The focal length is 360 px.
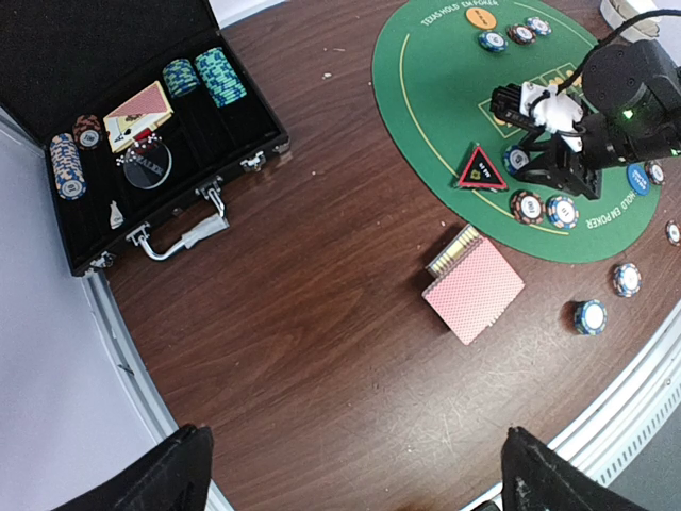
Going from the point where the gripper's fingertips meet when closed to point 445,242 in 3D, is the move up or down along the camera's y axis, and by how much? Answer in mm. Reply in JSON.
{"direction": "up", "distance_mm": 79}

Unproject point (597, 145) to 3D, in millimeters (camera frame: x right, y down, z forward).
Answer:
(235, -115, 271)

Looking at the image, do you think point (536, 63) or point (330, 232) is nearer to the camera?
point (330, 232)

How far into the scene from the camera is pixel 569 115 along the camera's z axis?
0.285 m

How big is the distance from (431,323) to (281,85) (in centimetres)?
33.6

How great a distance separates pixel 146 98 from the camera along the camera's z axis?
1.215 feet

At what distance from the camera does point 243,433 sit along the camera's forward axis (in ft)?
1.108

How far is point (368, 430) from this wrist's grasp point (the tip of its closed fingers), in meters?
0.276

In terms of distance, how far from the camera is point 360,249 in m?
0.374

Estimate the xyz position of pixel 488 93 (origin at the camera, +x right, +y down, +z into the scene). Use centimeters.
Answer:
(18.4, -22.9, 41.3)

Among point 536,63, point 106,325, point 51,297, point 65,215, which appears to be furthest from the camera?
point 536,63

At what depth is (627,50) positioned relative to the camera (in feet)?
0.560

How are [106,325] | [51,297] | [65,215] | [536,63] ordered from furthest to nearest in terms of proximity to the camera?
[536,63]
[106,325]
[65,215]
[51,297]

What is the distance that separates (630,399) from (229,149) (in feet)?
1.942

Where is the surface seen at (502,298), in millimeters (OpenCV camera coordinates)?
(152, 32, 333)

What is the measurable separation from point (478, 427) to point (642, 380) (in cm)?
25.6

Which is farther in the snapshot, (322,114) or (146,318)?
(322,114)

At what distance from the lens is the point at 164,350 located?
34.9cm

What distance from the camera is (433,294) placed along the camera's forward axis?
0.332m

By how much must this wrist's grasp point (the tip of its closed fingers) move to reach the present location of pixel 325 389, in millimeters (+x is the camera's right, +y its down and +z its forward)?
(-26, 72, 256)

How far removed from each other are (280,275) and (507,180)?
28.3cm

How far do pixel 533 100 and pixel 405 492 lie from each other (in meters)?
0.413

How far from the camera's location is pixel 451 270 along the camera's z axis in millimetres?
337

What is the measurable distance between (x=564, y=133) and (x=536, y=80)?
0.205m

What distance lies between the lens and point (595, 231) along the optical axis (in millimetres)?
385

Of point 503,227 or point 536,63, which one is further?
point 536,63

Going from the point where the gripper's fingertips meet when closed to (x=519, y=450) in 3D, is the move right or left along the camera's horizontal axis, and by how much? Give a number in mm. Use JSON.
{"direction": "right", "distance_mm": 45}
